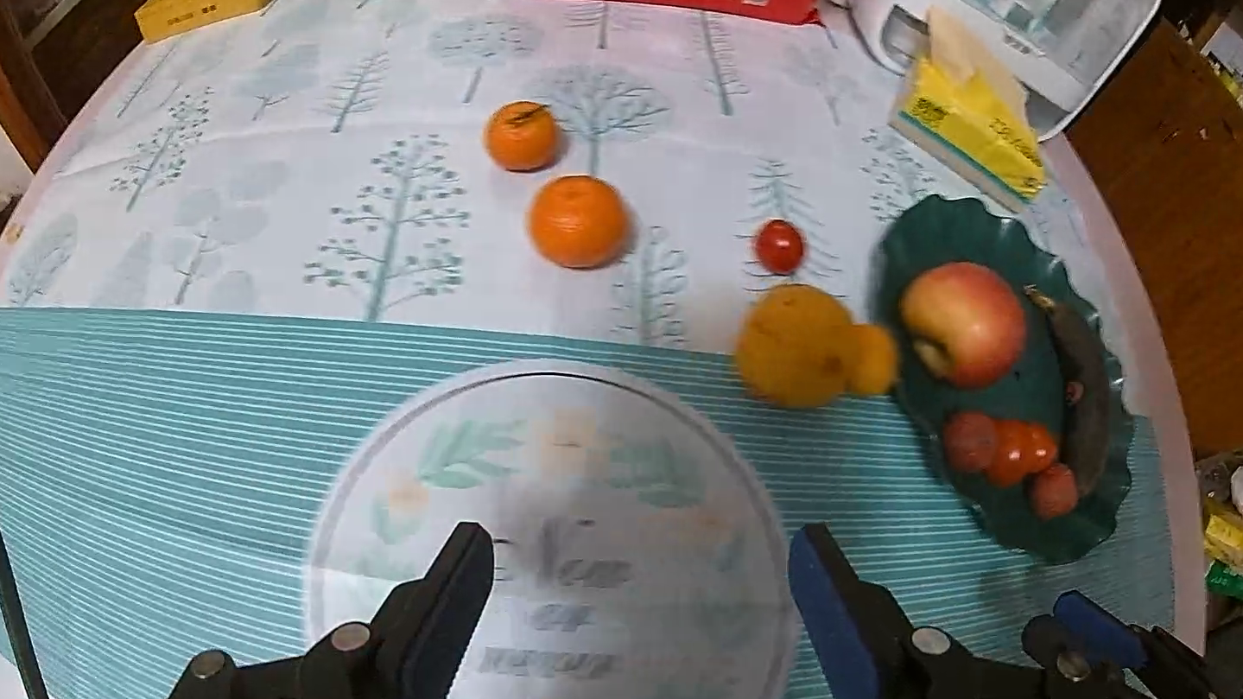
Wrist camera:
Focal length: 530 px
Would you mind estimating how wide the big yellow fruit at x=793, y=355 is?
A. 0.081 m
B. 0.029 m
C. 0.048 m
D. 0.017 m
C
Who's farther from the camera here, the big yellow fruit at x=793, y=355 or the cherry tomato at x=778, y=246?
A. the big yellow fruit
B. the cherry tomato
B
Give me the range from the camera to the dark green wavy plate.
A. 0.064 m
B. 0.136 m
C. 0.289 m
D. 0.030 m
C
